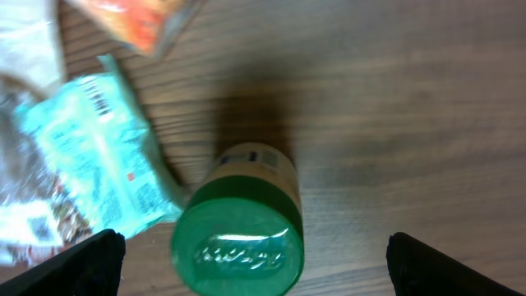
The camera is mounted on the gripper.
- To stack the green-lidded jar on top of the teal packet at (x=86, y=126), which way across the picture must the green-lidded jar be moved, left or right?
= left
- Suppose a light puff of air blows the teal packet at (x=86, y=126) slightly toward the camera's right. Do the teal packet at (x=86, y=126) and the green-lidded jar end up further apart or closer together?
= closer together
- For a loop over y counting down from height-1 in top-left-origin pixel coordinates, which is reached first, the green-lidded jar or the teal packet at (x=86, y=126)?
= the green-lidded jar
